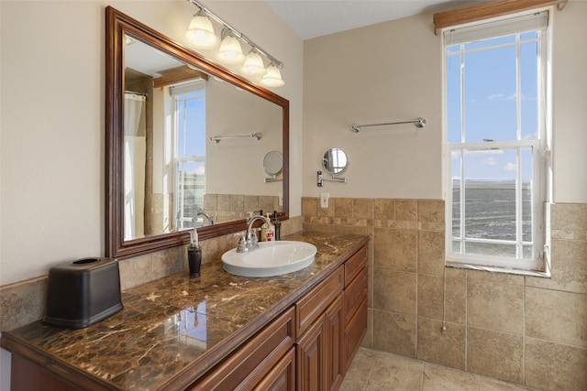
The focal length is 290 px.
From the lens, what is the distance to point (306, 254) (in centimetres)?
161

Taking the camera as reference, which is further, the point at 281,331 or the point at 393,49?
the point at 393,49

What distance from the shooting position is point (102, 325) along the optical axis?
84cm

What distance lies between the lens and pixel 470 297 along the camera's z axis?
6.64 feet

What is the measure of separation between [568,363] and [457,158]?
145 centimetres

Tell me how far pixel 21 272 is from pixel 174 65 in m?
1.01

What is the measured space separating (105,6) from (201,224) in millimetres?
975

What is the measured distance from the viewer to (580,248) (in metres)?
1.75

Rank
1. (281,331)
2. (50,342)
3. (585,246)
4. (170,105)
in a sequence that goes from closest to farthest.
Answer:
1. (50,342)
2. (281,331)
3. (170,105)
4. (585,246)

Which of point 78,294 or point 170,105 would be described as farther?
point 170,105

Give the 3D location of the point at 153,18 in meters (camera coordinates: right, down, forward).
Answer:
(-0.59, -0.75, 1.24)

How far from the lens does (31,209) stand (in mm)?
887

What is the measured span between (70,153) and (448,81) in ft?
7.73

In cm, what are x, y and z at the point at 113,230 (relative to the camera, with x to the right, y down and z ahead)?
(-66, 13, 107)

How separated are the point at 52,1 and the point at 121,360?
42.8 inches

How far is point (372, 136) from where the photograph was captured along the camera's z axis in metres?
2.29

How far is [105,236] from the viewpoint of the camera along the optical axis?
3.48 ft

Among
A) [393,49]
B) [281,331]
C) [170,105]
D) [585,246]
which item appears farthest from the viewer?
[393,49]

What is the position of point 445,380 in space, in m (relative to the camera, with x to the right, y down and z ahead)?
(1.02, 1.24, 1.96)

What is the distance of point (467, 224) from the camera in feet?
7.01

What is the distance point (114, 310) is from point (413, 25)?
2.51 m

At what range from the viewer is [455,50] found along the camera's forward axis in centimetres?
215

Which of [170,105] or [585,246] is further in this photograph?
[585,246]
